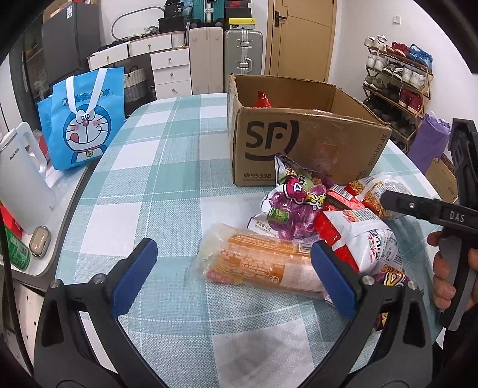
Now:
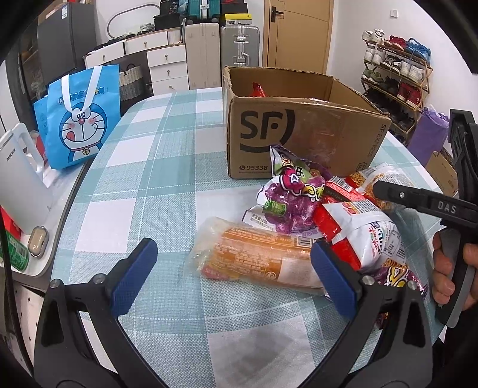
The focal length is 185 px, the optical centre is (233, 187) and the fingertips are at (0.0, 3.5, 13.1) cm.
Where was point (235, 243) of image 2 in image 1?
[240, 248]
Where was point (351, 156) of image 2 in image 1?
[352, 165]
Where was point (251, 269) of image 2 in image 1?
[255, 273]
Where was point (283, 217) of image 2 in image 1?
[285, 224]
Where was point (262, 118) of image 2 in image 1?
[268, 128]
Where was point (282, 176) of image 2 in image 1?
[286, 185]
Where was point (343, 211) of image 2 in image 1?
[343, 219]
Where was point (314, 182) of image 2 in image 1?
[315, 191]
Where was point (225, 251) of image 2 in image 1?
[231, 256]
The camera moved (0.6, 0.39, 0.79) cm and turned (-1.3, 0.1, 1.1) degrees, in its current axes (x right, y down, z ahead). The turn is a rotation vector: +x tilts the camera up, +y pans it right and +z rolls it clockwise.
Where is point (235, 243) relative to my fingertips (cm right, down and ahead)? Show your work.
Same point in image 1: (240, 248)
Lens distortion: small
Corrected for the turn = (240, 248) rotated by (1.3, -0.1, -1.1) degrees = (241, 243)
Shift in x = 241 - 235 = 6 px, too small to triangulate
Depth ~ 16.3 cm
Right of the camera ~ 0.2 cm
Down from the camera ~ 5.1 cm
Offset = (right, down, depth) - fingertips = (0.2, 5.1, 16.3) - (0.0, 3.5, 13.1) = (0.2, 1.6, 3.2) cm
Would closing now pinch that exact spot? no
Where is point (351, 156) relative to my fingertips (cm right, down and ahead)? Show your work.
Same point in image 1: (352, 165)
Lens distortion: too large to triangulate
Depth ~ 24.4 cm
Right of the camera ~ 18.6 cm
Down from the camera ~ -4.9 cm
Offset = (right, down, depth) - fingertips = (18.6, -4.9, 24.4) - (0.0, 3.5, 13.1) = (18.6, -8.4, 11.3) cm
Would closing now pinch that exact spot? no
